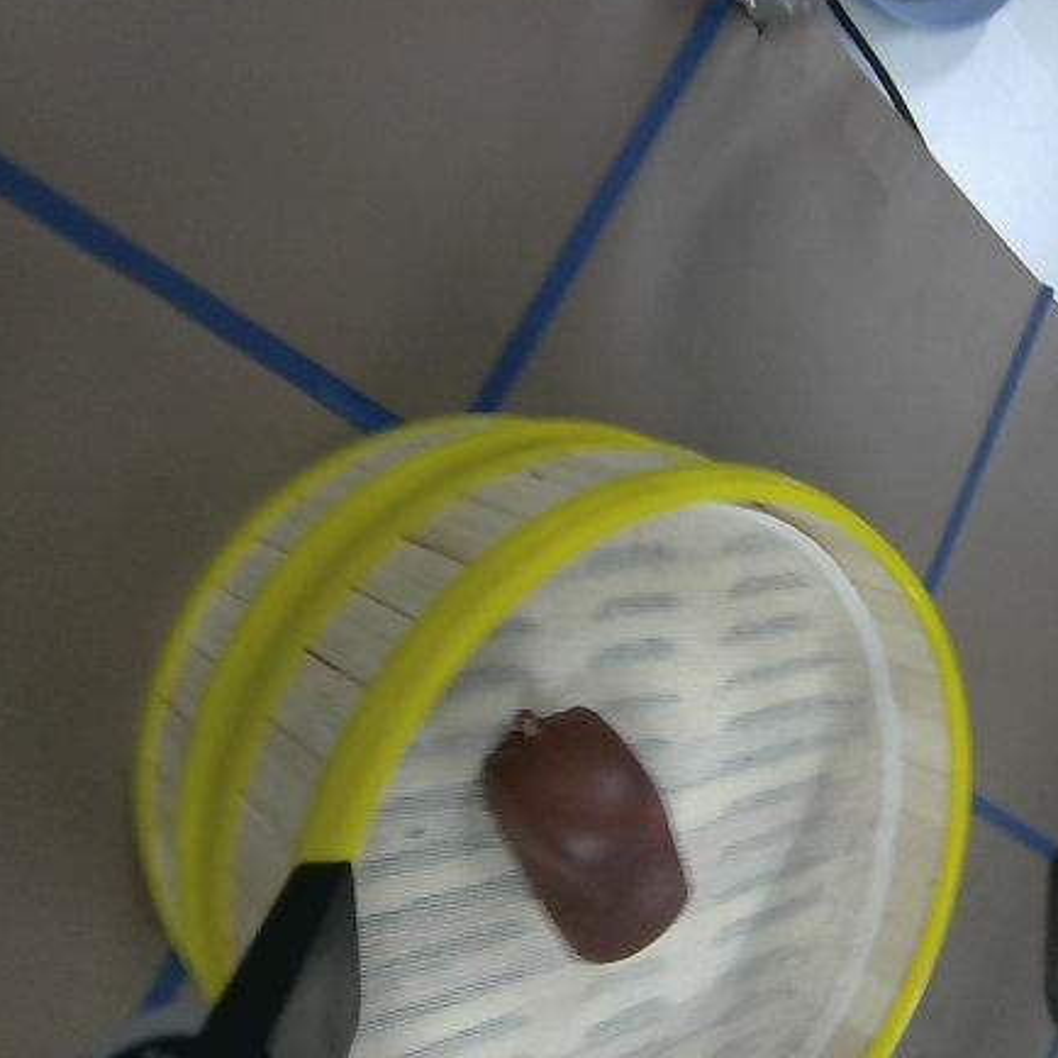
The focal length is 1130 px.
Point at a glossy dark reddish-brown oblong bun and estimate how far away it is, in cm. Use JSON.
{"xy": [576, 803], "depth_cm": 27.9}
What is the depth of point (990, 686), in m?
0.558
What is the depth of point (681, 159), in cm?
42.8
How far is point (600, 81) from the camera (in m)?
0.405
